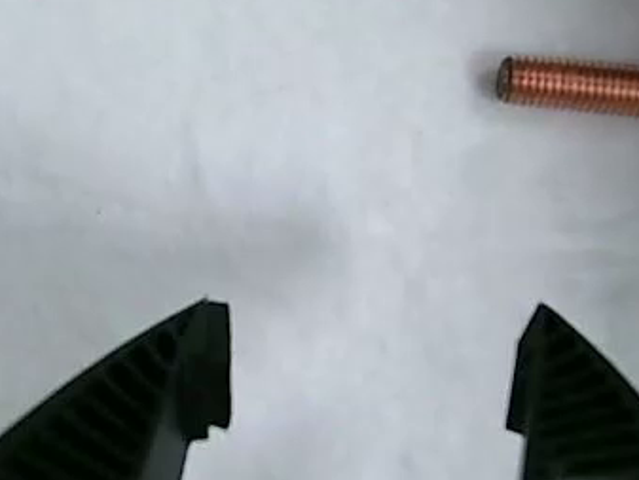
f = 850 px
the spot at pixel (12, 44) range from camera ... 16.7 centimetres
the spot at pixel (456, 35) depth value ... 17.2 centimetres
3D distance between the spot at pixel (234, 323) and the spot at pixel (456, 35) ... 7.2 centimetres
